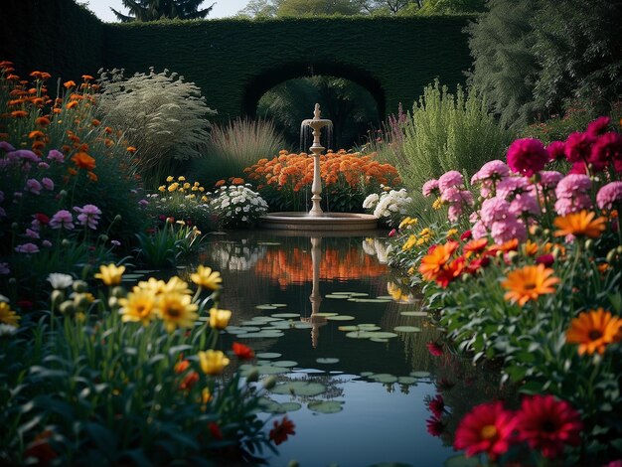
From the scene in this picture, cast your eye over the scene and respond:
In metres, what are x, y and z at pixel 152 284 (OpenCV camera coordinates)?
(-0.50, 0.16, 2.09)

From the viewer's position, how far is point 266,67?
16.1 m

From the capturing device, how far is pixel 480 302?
291 cm

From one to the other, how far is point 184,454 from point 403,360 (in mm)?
1672

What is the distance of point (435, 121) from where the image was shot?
8062 millimetres

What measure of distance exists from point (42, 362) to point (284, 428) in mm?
832

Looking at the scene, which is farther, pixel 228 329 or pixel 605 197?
pixel 228 329

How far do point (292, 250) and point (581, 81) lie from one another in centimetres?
796

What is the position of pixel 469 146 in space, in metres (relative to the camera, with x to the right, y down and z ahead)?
(1.85, -1.01, 7.76)

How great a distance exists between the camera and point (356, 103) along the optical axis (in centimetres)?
3025

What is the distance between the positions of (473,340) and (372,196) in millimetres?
7262

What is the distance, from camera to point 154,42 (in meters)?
16.0

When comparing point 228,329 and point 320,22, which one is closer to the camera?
point 228,329

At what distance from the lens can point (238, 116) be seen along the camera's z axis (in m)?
16.2

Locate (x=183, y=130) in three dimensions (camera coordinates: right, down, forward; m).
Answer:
(-2.45, -1.98, 12.78)

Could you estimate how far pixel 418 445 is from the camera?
2281mm

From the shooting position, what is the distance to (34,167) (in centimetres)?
500

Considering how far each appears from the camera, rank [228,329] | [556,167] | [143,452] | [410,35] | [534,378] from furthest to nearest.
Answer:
[410,35]
[556,167]
[228,329]
[534,378]
[143,452]

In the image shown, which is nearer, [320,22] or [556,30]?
[556,30]

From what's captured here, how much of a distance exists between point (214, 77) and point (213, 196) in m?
5.72

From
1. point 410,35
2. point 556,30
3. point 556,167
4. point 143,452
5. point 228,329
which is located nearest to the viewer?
point 143,452

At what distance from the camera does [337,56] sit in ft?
52.5

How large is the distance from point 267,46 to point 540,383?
47.7 feet
